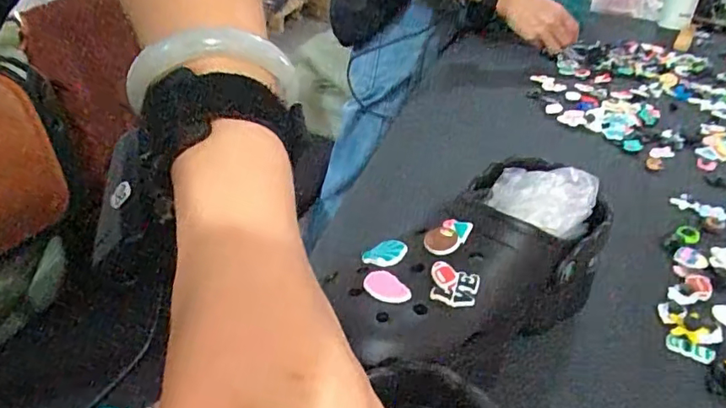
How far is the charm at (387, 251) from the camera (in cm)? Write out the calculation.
Edge pixels: (364, 263), (403, 242)
True size ≈ 2.7 cm
Size in the image = √((403 − 364)² + (263 − 242)²) = 44 px
Focal length ≈ 540 px
Depth = focal length × true size ÷ size in the image = 540 × 2.7 ÷ 44 = 33.1 cm
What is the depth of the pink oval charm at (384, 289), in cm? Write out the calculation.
Edge pixels: (366, 275), (408, 300)
True size ≈ 2.7 cm
Size in the image = √((408 − 366)² + (300 − 275)²) = 49 px
Depth = focal length × true size ÷ size in the image = 540 × 2.7 ÷ 49 = 29.8 cm
